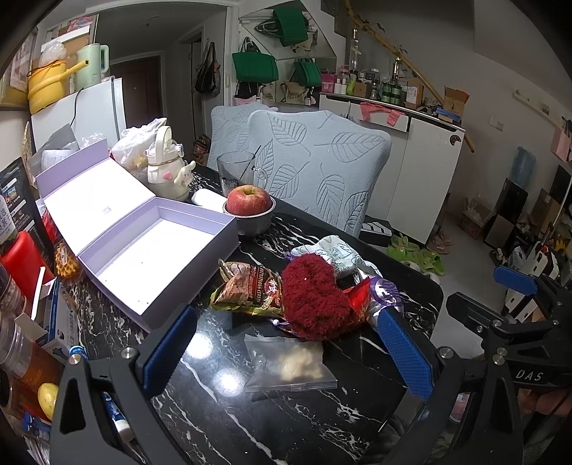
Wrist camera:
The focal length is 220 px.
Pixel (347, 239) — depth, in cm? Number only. 41.6
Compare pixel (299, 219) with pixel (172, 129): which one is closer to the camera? pixel (299, 219)
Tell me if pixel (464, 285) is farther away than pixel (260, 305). Yes.
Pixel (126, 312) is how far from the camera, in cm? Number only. 23.8
